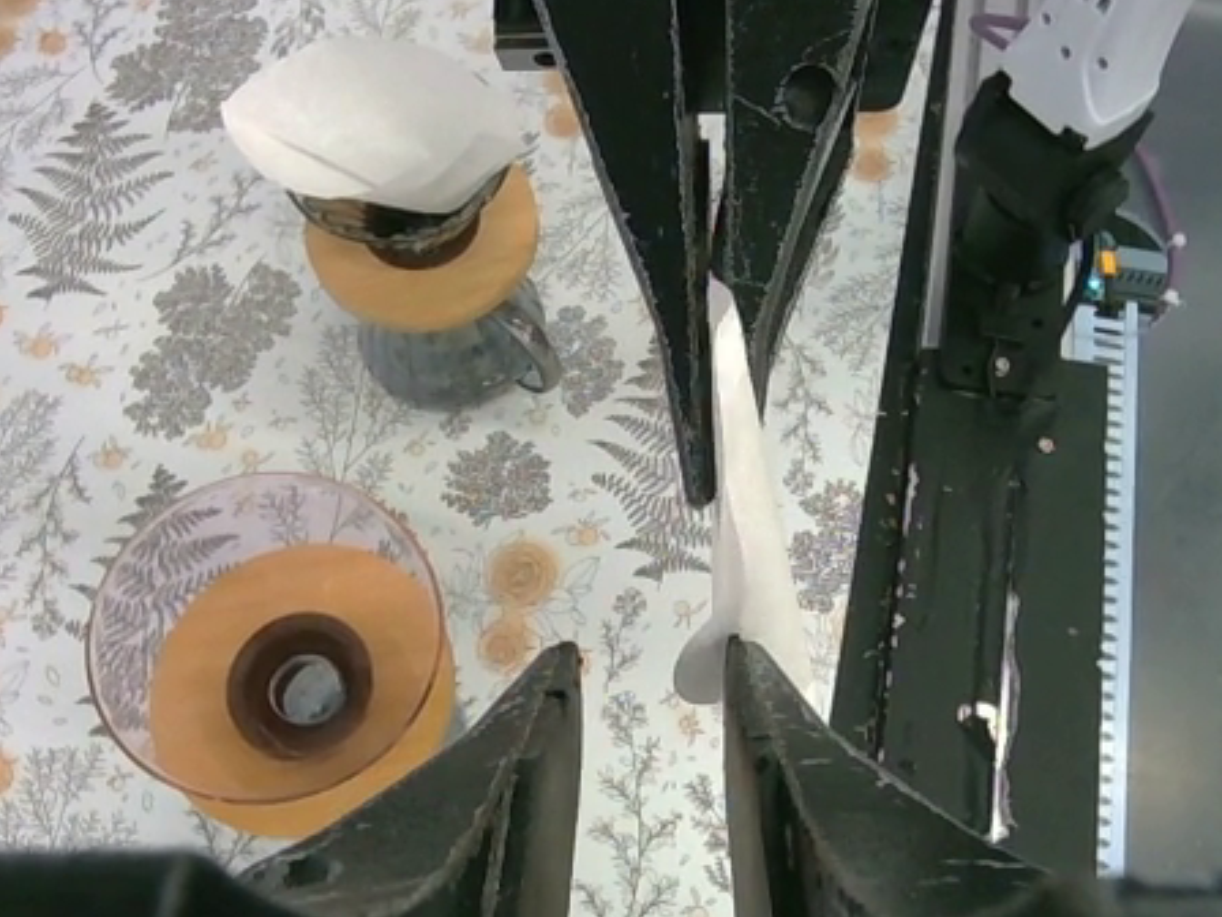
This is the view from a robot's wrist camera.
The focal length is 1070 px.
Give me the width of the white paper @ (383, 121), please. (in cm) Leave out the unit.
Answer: 7.2
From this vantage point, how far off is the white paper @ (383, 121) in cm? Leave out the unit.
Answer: 48.8
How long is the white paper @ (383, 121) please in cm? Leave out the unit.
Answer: 13.2
